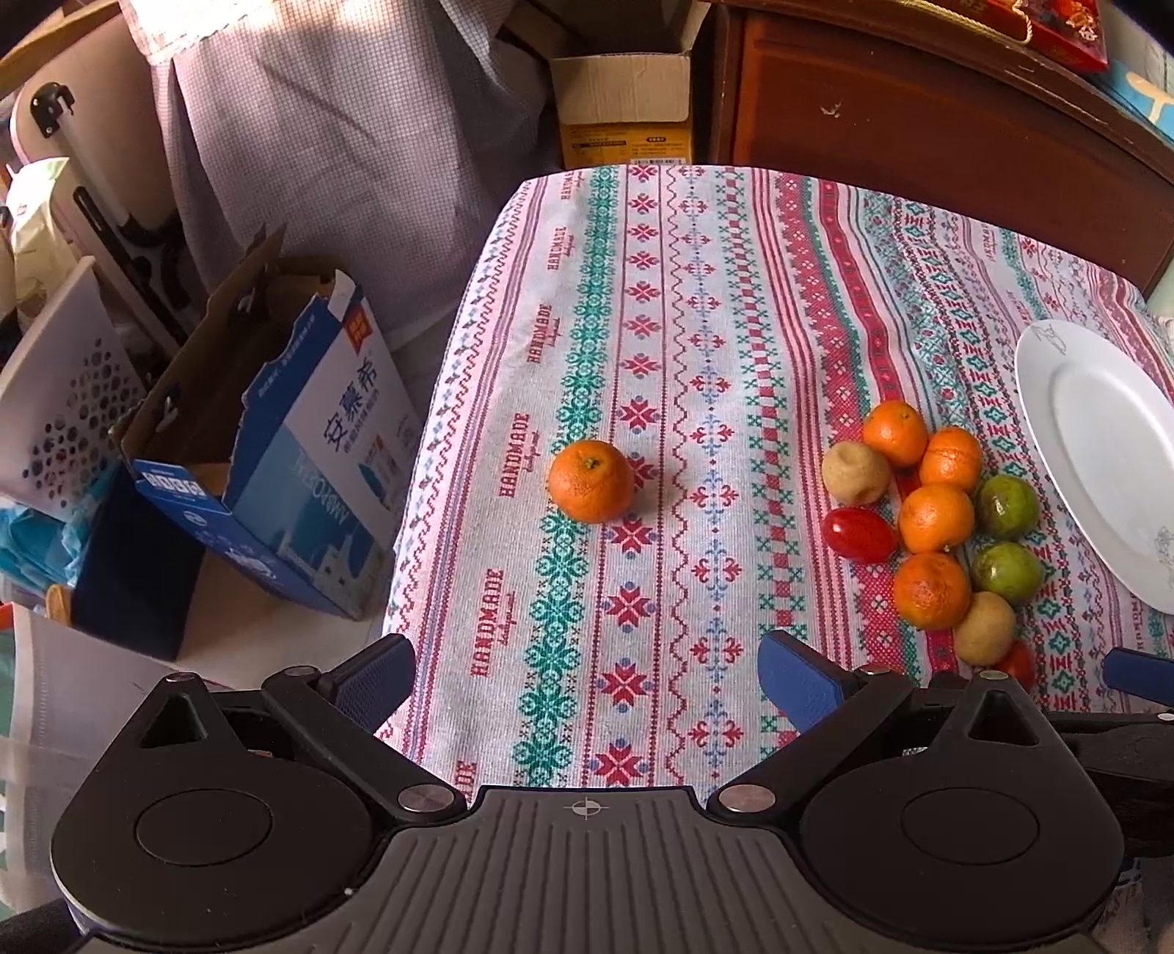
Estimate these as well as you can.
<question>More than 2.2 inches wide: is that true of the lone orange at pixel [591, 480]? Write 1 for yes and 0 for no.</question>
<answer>0</answer>
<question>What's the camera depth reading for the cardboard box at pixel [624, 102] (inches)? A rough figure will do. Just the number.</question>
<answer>15</answer>
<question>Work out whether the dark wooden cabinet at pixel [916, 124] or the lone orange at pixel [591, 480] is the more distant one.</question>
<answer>dark wooden cabinet</answer>
